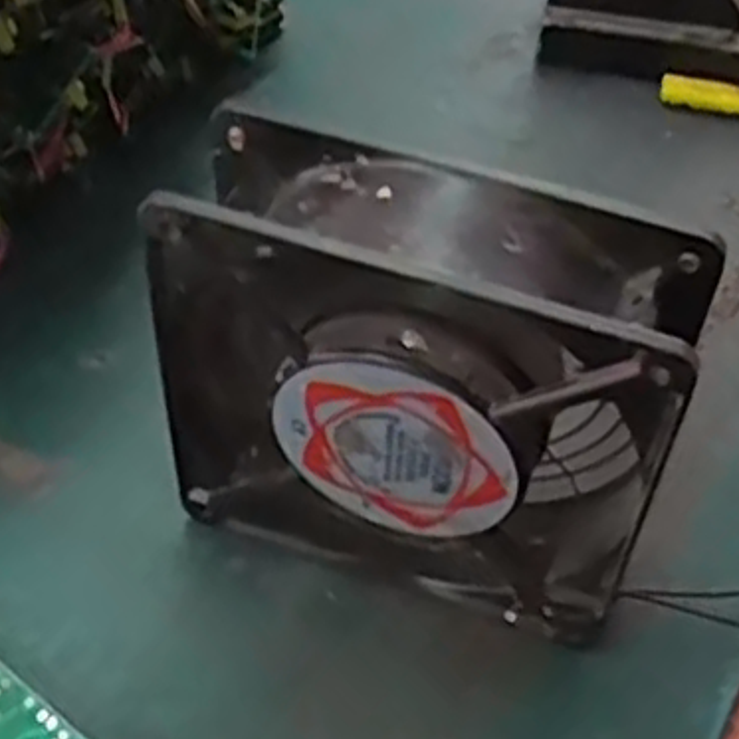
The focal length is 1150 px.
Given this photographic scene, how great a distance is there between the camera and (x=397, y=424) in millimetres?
263

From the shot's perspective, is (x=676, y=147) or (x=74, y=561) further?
(x=676, y=147)

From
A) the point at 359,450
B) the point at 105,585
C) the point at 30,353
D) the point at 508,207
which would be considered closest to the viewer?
the point at 508,207

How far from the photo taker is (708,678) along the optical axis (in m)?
0.299

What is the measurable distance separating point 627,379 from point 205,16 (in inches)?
10.65

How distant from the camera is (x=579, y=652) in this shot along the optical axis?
11.92 inches

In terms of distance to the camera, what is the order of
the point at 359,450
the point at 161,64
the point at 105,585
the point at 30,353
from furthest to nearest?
the point at 161,64 > the point at 30,353 > the point at 105,585 > the point at 359,450

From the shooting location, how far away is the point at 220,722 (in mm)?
291

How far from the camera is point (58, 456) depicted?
34.0 cm

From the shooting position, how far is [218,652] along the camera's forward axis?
0.304 metres

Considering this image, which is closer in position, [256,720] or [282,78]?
[256,720]

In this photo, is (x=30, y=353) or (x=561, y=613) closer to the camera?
(x=561, y=613)

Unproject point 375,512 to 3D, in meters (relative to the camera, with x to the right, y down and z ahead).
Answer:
(0.002, 0.036, 0.292)

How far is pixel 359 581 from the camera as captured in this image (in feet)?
1.039

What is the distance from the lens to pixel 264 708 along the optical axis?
0.292m

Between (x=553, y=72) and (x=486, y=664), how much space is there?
0.267 meters

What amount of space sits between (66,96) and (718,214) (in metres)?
0.239

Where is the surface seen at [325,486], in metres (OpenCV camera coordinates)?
(-0.011, 0.030, 0.292)

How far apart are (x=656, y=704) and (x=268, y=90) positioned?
29.2 cm

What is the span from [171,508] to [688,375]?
166 mm

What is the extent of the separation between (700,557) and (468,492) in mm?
85

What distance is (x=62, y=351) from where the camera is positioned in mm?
371

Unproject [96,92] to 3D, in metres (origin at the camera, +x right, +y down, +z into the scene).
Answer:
(-0.094, -0.096, 0.399)
